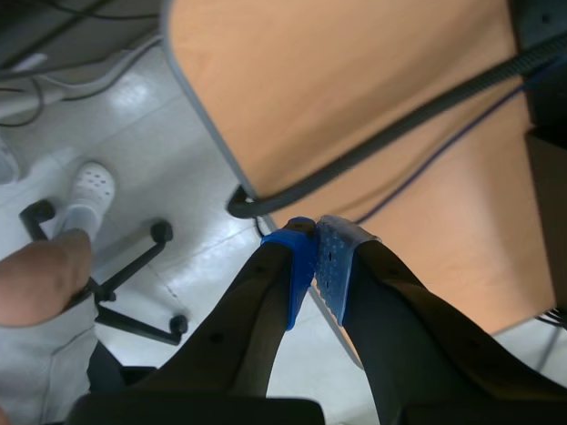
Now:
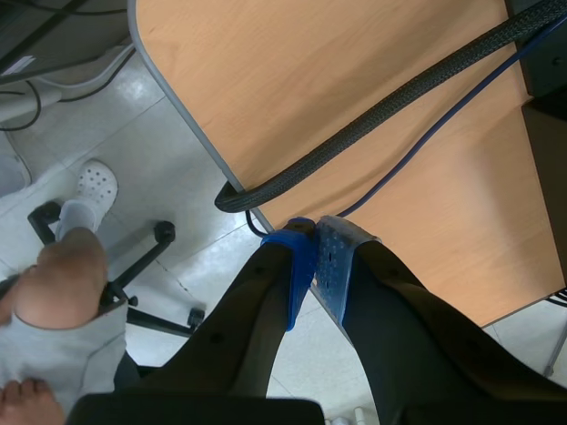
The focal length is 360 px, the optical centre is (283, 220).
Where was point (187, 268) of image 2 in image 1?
[178, 273]
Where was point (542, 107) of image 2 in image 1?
[544, 136]
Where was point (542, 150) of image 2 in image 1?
[542, 175]
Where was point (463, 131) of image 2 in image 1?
[469, 153]
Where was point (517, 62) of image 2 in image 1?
[522, 93]
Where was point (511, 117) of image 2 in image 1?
[513, 143]
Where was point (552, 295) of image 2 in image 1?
[542, 313]
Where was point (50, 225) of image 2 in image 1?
[42, 223]
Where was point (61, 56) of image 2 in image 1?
[70, 57]
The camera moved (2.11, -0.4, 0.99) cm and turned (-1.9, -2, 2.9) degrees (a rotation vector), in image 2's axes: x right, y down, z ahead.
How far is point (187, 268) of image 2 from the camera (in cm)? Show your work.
Match in image 1: (178, 273)
Lens distortion: small
With the camera's turn undone = (178, 273) rotated by (1.9, 2, -2.9) degrees = (194, 265)
Parallax in x = 194 - 187 = 7 px, too small to triangulate
Depth: about 125.0 cm
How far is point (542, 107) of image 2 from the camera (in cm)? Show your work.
Match in image 1: (544, 136)
Lens distortion: small
With the camera's turn undone = (544, 136) rotated by (1.9, 2, -2.9) degrees = (561, 107)
Parallax in x = 561 - 542 = 19 px
Pixels from centre = 561 - 283 = 278 px
Depth = (focal length * move right - pixels from centre * move ahead) / parallax = (360 * 2.11 - 278 * 0.99) / 19 = (759.6 - 275.22) / 19 = 484.38 / 19 = 25.5 cm
